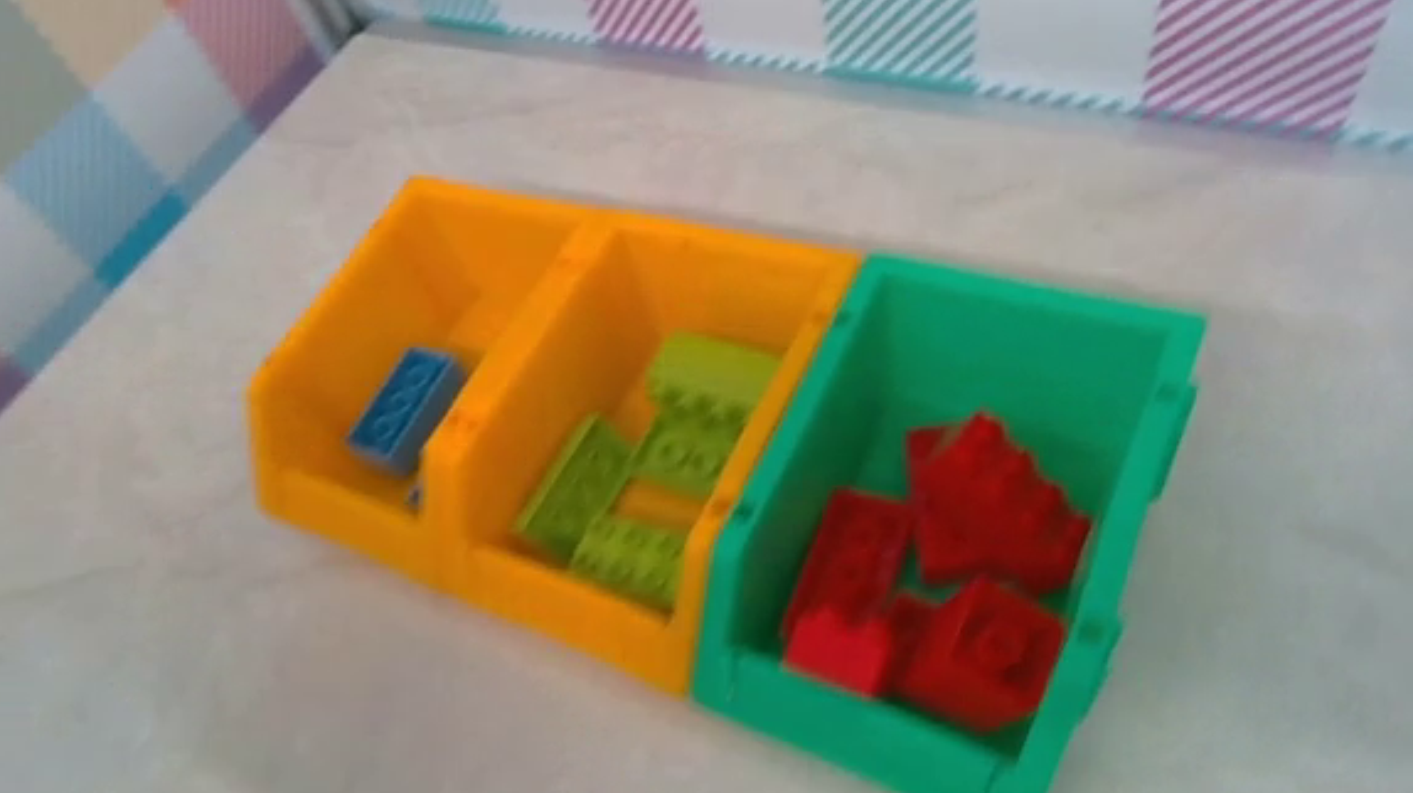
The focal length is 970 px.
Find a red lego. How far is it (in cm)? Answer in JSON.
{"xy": [988, 646], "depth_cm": 30.1}
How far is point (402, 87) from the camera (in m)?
0.683
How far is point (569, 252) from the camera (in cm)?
42.6
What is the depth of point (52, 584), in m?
0.528
